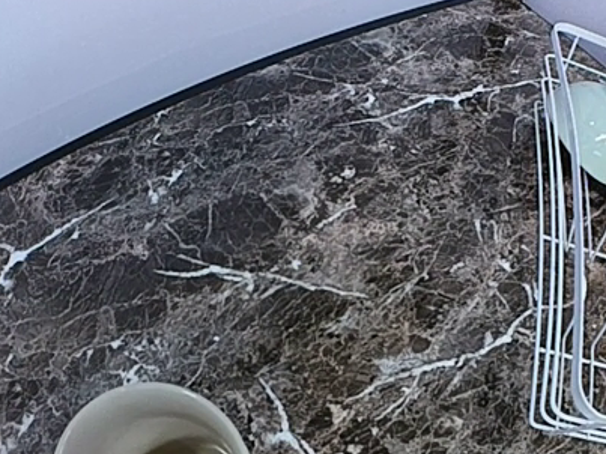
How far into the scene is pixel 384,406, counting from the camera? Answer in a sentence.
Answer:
The depth of pixel 384,406 is 35.5 centimeters.
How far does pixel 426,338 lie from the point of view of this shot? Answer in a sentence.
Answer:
Measured from the camera, pixel 426,338 is 38.7 centimeters away.
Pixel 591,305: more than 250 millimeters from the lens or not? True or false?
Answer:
true
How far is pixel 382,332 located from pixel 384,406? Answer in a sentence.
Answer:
A straight line from pixel 382,332 to pixel 384,406 would be 5.9 centimeters long.
